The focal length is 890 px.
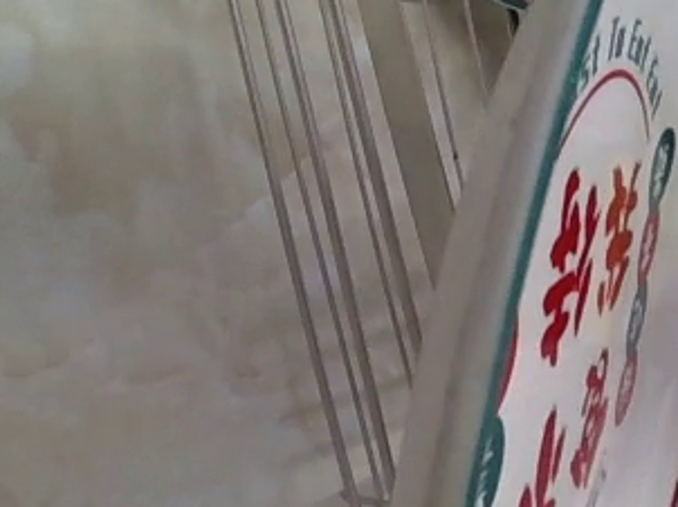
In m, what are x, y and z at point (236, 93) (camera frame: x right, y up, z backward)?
(-0.037, 0.058, -0.326)

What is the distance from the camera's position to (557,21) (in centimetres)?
6.7

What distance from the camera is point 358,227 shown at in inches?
13.96

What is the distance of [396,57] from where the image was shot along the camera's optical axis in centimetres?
21.9

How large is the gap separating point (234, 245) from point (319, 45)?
9.9 cm

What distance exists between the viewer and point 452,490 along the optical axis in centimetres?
6.1

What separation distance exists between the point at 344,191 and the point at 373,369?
71 millimetres

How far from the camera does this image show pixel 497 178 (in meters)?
0.064

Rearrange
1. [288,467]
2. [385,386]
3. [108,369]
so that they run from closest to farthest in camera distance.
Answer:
[108,369] < [288,467] < [385,386]

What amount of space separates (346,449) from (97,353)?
0.105 meters

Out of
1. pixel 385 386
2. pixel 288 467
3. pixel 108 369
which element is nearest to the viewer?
pixel 108 369

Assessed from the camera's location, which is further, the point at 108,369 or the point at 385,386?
the point at 385,386

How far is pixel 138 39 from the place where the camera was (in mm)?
302

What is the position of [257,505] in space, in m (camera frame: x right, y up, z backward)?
(-0.027, -0.085, -0.297)

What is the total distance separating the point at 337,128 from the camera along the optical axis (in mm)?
357

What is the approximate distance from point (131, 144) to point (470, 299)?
0.244 m

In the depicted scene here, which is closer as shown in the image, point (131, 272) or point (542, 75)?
point (542, 75)

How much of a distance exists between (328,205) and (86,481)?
140 millimetres

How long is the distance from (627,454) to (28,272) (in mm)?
175

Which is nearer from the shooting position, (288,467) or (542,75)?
(542,75)

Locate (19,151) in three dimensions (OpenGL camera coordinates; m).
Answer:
(-0.093, 0.030, -0.266)

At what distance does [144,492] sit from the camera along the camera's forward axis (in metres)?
0.271

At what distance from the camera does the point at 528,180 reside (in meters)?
0.064
